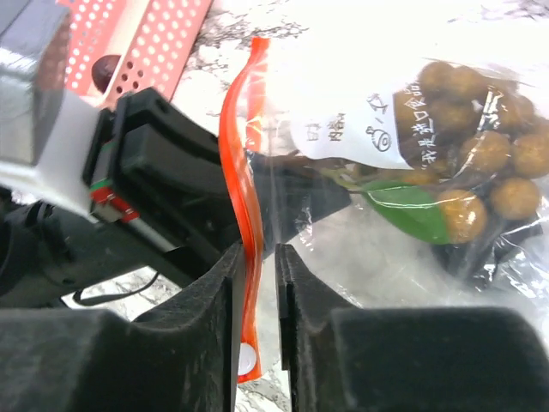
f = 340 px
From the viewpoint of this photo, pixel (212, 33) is 43 cm away.
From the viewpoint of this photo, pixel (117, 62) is 42 cm away.
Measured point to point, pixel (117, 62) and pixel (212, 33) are 12 cm apart.
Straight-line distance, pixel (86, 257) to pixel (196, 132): 8 cm.
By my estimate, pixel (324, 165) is 16 cm from the camera.
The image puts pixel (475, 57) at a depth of 27 cm.
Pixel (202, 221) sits 16 cm from the camera.
